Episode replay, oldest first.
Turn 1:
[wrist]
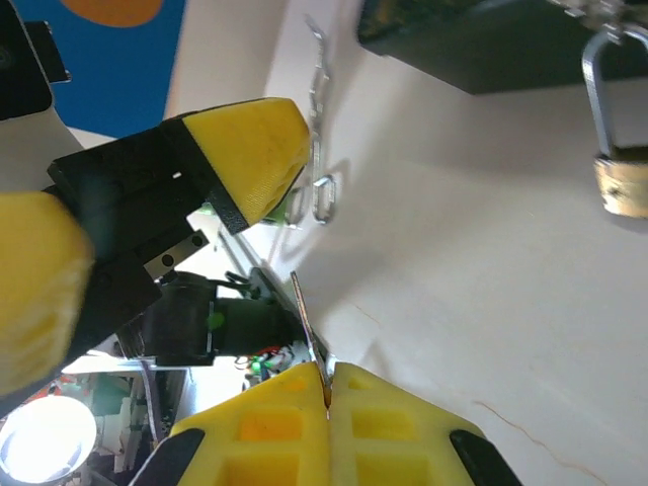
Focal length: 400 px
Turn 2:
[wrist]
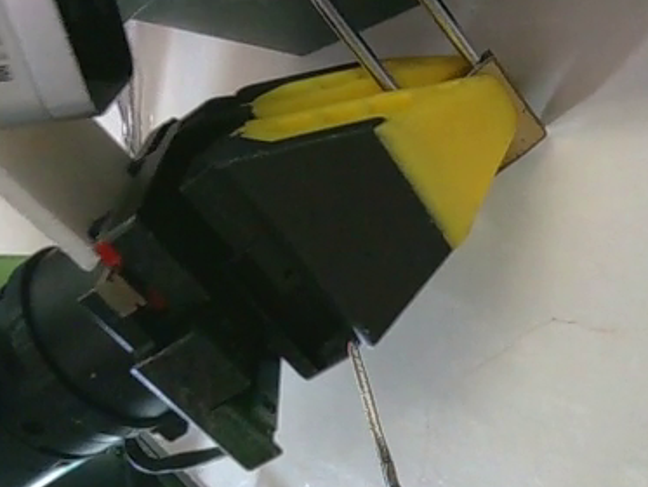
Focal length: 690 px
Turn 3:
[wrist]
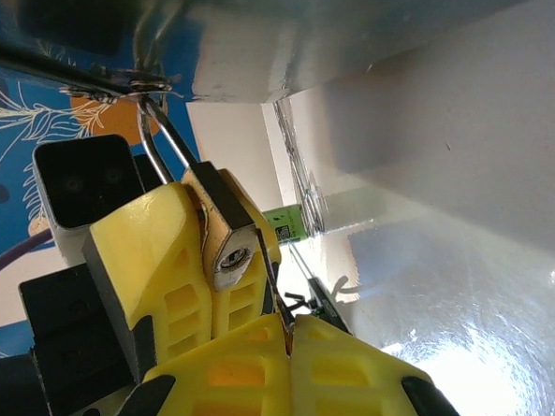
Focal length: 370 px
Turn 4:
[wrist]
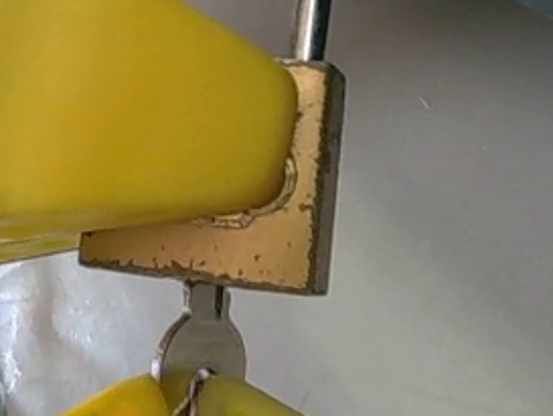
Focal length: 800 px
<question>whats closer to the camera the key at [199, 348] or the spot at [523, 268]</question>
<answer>key at [199, 348]</answer>
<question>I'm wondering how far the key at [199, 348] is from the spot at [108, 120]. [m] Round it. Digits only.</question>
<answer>0.03</answer>
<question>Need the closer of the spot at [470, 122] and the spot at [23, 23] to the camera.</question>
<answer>spot at [23, 23]</answer>
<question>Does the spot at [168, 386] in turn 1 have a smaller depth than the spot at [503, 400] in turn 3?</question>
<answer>Nope.</answer>
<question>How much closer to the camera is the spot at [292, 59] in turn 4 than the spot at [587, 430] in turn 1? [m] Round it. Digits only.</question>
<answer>0.08</answer>
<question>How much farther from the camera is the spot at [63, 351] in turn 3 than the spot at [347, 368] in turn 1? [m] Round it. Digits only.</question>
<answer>0.05</answer>
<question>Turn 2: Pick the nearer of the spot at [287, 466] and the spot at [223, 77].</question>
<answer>spot at [287, 466]</answer>
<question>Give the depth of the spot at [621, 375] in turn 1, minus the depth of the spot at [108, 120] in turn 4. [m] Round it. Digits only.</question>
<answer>0.08</answer>
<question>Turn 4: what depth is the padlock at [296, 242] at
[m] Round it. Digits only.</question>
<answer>0.09</answer>
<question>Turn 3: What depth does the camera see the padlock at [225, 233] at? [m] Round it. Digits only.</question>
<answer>0.09</answer>
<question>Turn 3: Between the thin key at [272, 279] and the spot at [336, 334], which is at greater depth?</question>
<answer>thin key at [272, 279]</answer>
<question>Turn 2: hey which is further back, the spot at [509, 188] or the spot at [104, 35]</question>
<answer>spot at [509, 188]</answer>
